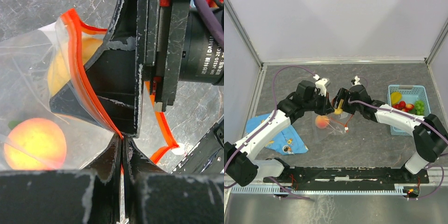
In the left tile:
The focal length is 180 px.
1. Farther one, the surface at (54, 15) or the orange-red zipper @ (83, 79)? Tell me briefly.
The surface at (54, 15) is deeper.
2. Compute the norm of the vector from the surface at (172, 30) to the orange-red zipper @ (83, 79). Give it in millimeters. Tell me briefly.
My estimate is 65 mm.
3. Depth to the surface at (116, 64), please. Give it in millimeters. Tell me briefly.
116 mm.
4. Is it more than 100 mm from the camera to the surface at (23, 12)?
yes
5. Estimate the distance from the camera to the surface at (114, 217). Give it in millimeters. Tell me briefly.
I'd estimate 72 mm.
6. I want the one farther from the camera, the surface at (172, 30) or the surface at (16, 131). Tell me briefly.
The surface at (16, 131) sits farther back.
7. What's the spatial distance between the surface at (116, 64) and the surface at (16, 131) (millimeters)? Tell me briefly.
The distance is about 243 mm.
